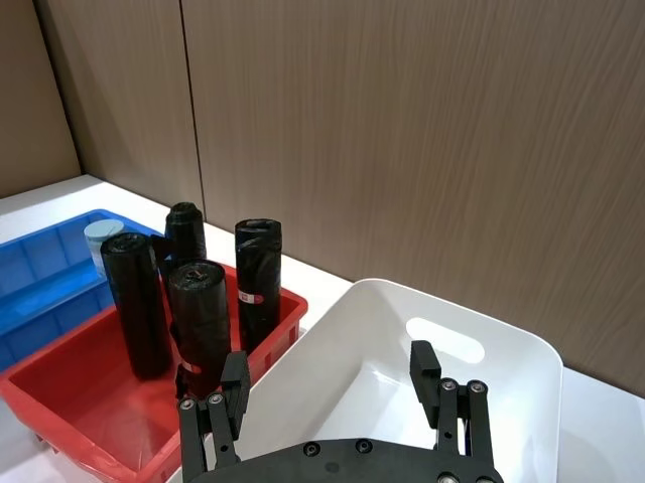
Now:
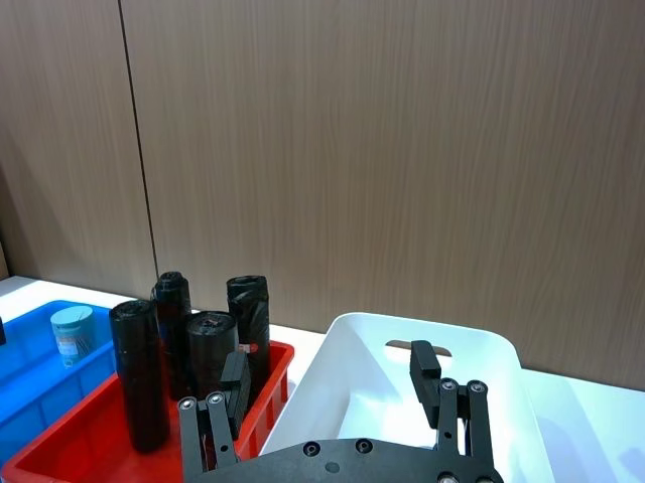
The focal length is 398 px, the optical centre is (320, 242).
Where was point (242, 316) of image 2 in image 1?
[245, 265]
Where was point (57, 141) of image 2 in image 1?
[112, 40]
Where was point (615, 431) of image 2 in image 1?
out of view
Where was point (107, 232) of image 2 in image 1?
[158, 143]
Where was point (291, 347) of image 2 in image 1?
[305, 302]
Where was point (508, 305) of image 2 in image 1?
[580, 298]
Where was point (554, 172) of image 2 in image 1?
out of view
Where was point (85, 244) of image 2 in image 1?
[139, 152]
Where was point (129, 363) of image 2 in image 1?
[122, 298]
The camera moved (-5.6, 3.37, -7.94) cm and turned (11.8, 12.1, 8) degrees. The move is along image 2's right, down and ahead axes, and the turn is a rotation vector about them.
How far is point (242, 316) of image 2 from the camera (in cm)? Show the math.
Match in image 1: (245, 265)
Lens distortion: small
Corrected for the turn = (245, 265) rotated by (-11.8, -12.1, -8) degrees = (159, 372)
Shift in x = 159 - 242 = -83 px
Pixels from centre = 159 - 320 = -161 px
Depth = (focal length * move right - pixels from centre * move ahead) / shift = (398 * (-5.6) - (-161) * (-7.94)) / (-83) = (-2228.8 - 1278.34) / (-83) = -3507.14 / (-83) = 42.3 cm
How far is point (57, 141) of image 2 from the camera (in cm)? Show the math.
Match in image 1: (112, 40)
Lens distortion: small
Corrected for the turn = (112, 40) rotated by (-11.8, -12.1, -8) degrees = (-11, 151)
Shift in x = -11 - 57 = -68 px
Pixels from centre = -11 - 320 = -331 px
Depth = (focal length * move right - pixels from centre * move ahead) / shift = (398 * (-5.6) - (-331) * (-7.94)) / (-68) = (-2228.8 - 2628.14) / (-68) = -4856.94 / (-68) = 71.4 cm
